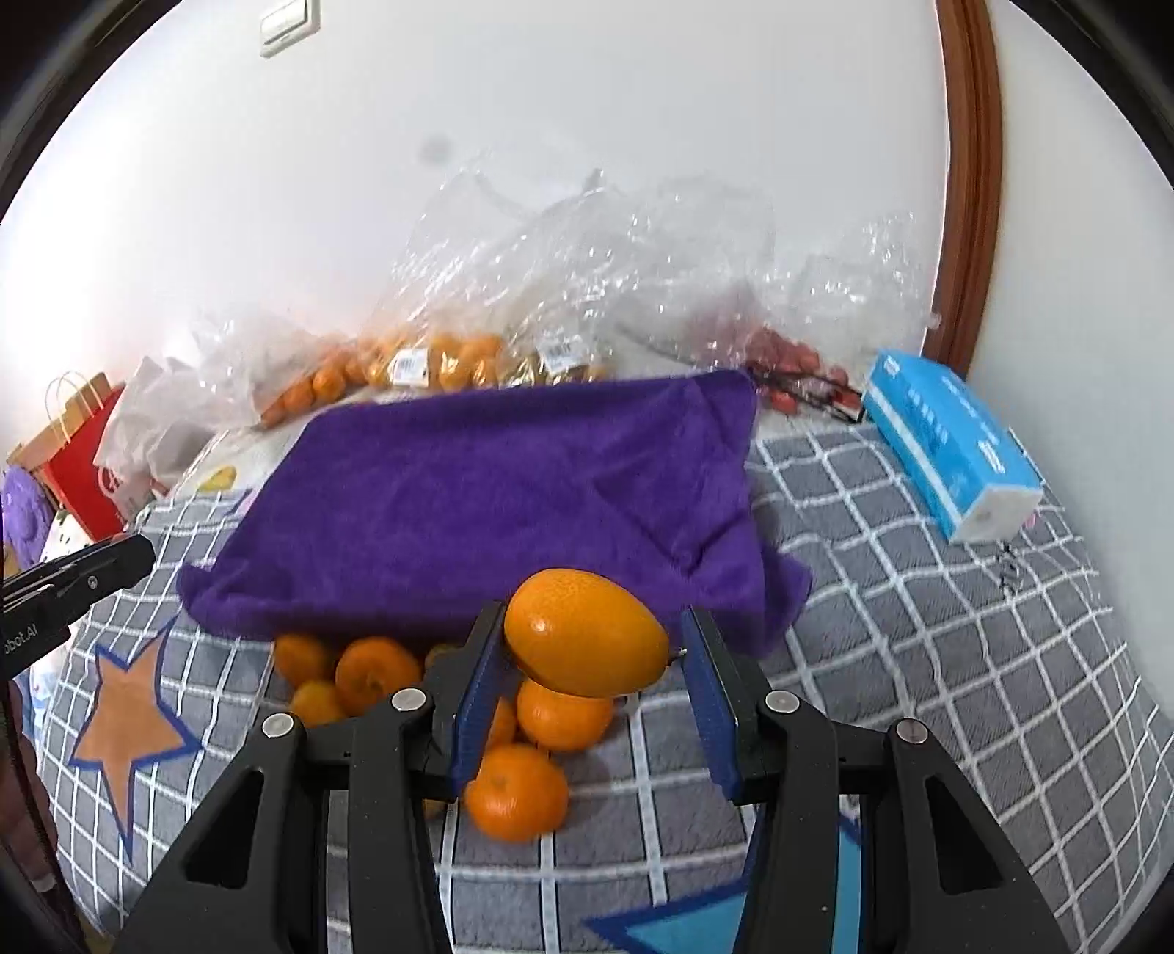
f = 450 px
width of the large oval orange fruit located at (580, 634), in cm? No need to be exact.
4
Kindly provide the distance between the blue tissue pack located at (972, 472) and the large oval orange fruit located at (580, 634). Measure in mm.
261
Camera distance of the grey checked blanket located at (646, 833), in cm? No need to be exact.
14
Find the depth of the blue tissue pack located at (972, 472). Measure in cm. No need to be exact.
20
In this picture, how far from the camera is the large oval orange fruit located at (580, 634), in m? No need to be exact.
0.10
